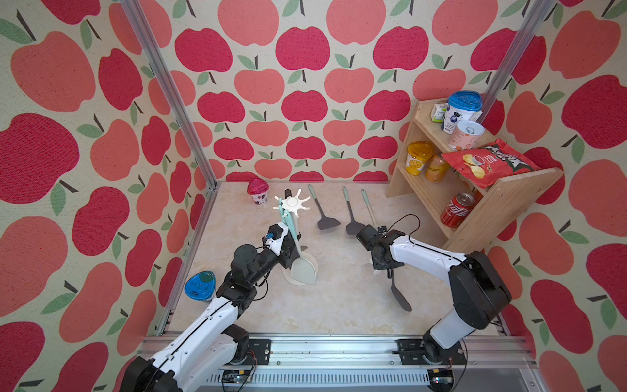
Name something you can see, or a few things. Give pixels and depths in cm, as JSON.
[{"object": "red cola can", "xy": [456, 211], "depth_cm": 73.9}, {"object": "small green white carton", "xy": [439, 109], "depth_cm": 79.5}, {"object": "wooden shelf unit", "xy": [420, 173], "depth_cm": 96.3}, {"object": "yellow mango cup", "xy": [419, 152], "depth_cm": 90.9}, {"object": "pink tin can", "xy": [465, 135], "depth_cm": 68.1}, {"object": "red chips bag", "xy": [482, 167], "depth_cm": 63.4}]
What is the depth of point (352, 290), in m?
0.89
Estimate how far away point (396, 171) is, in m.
1.04
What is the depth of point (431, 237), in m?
1.05
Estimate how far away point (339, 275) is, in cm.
92.6
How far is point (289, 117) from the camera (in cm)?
100.7
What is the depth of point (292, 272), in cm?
80.2
